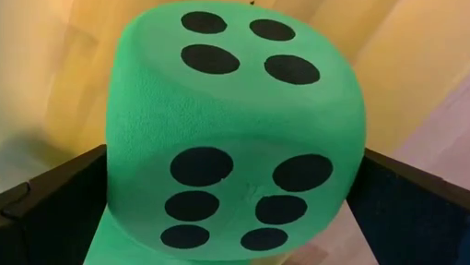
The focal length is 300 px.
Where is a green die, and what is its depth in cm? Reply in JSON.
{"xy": [236, 133], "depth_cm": 7.5}
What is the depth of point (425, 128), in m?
0.17
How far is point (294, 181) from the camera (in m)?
0.08
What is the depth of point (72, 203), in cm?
7.9
